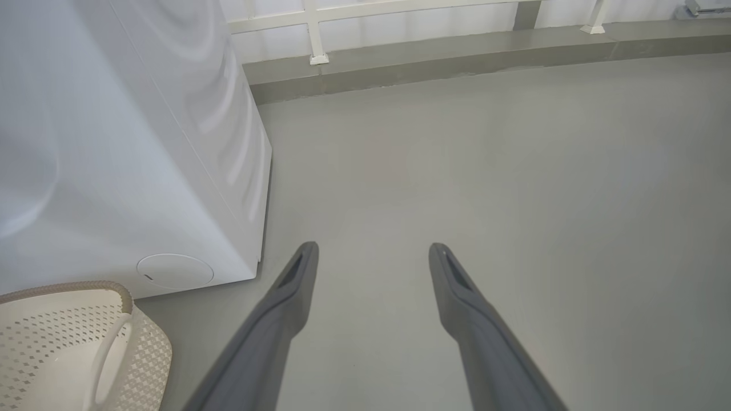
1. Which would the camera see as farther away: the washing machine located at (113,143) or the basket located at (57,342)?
basket
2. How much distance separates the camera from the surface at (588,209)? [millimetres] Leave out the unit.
590
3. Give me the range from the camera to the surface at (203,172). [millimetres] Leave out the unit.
380
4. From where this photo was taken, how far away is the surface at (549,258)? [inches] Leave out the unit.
20.5
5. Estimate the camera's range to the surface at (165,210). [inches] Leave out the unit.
14.3
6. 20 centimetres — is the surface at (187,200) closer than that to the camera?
no
